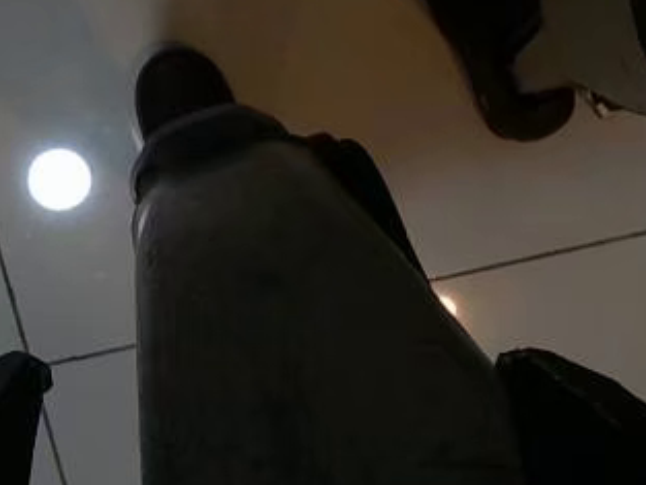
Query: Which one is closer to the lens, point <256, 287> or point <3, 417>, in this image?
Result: Point <3, 417>.
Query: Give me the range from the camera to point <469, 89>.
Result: Around 64.3 centimetres.
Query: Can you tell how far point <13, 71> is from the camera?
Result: Around 56.8 centimetres.
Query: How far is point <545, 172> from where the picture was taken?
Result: Around 67.5 centimetres.
